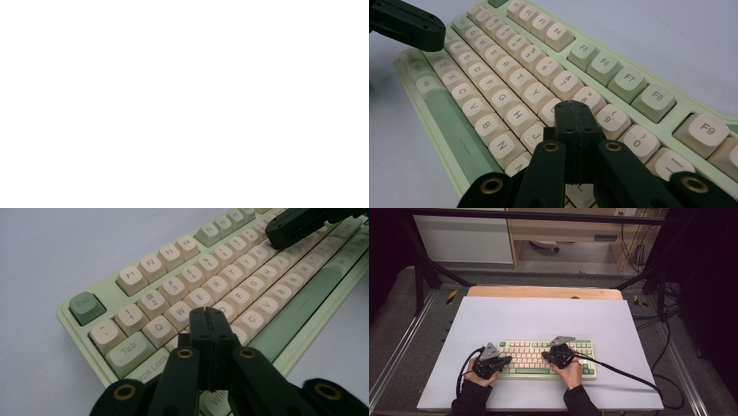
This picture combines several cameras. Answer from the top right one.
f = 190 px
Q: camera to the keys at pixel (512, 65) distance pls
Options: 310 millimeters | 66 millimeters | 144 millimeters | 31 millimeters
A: 144 millimeters
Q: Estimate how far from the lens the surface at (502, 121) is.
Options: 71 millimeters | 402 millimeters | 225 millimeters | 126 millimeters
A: 126 millimeters
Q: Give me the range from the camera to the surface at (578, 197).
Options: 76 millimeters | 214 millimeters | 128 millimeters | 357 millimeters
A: 76 millimeters
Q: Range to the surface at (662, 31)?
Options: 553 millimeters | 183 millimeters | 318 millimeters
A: 183 millimeters
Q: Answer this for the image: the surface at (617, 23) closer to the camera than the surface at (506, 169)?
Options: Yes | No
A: No
